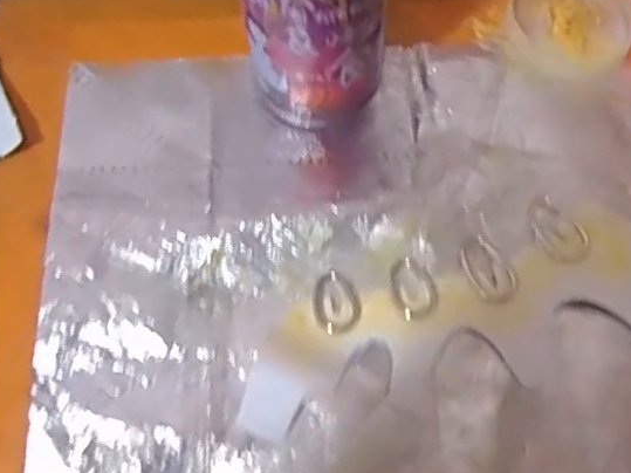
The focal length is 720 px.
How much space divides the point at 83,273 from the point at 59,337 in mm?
29

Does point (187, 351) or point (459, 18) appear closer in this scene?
point (187, 351)

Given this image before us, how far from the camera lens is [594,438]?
0.968 ft

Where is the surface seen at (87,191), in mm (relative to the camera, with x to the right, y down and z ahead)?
(-101, -20, 326)

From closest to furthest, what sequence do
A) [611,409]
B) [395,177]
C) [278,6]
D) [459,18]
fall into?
[278,6] → [611,409] → [395,177] → [459,18]

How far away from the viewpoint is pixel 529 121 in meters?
0.341

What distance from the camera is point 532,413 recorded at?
0.295 metres

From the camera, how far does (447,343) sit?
30.4 cm

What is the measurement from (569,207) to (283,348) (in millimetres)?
143

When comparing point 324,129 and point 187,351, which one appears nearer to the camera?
point 187,351

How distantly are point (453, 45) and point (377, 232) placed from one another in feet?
0.371

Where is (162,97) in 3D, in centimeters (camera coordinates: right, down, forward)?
(-7.4, -6.8, 35.4)

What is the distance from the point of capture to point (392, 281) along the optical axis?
0.312m

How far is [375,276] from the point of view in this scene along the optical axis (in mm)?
314

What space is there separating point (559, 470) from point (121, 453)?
0.579 ft

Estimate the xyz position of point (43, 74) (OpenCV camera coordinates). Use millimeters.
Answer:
(-131, -79, 354)

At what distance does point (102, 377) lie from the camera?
302 mm

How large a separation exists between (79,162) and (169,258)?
0.205 feet

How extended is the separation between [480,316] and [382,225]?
0.059 m

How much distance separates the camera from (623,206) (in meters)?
0.326

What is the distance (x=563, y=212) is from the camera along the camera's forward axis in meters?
0.321

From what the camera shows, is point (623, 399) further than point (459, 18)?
No

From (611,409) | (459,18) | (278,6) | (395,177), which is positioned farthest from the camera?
(459,18)
